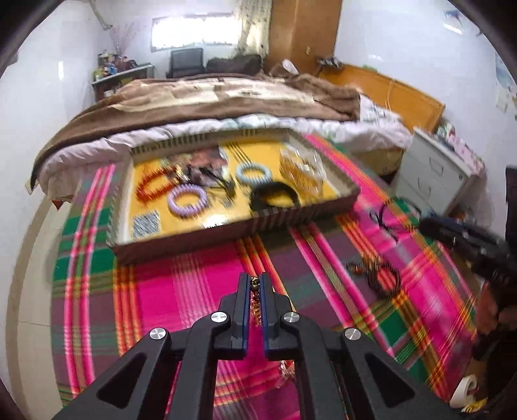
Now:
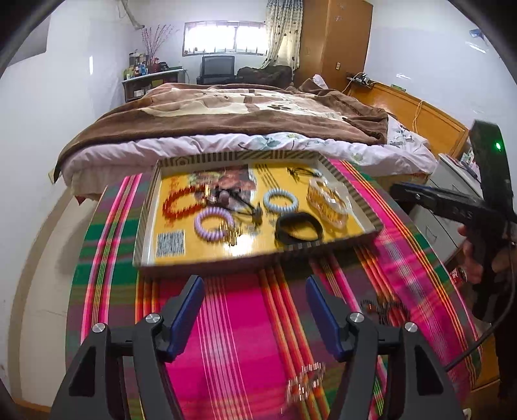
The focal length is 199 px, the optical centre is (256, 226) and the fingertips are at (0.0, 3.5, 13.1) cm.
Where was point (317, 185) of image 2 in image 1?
[289, 155]
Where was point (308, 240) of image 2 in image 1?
[284, 207]
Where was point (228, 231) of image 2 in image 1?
[203, 206]
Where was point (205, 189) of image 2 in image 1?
[177, 169]
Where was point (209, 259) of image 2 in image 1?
[183, 230]
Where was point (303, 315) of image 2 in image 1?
[287, 281]
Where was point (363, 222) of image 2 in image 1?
[338, 187]
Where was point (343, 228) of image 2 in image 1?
[319, 194]
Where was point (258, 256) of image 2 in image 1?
[233, 224]
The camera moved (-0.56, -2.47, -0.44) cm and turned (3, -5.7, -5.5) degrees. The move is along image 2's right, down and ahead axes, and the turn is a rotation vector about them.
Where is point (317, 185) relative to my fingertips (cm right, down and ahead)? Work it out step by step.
In image 1: (289, 155)
Lens distortion: too large to triangulate
Estimated depth ≈ 29.3 cm
Right of the camera ≈ 9.4 cm
Down from the camera ≈ -6.3 cm
From the fingertips = (right, down, depth) - fingertips = (9.4, -6.3, 29.3) - (0.0, 3.5, 13.1) = (9.4, -9.8, 16.2) cm
Between the fingers? no
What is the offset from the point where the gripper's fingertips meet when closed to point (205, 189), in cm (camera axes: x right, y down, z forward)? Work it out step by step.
In image 1: (177, 169)
Lens distortion: too large to triangulate
Estimated depth ≈ 30.1 cm
Right of the camera ≈ -7.9 cm
Down from the camera ≈ -5.8 cm
From the fingertips = (right, down, depth) - fingertips = (-7.9, -5.8, 30.1) - (0.0, 3.5, 13.1) = (-7.9, -9.3, 17.0) cm
Between the fingers? no
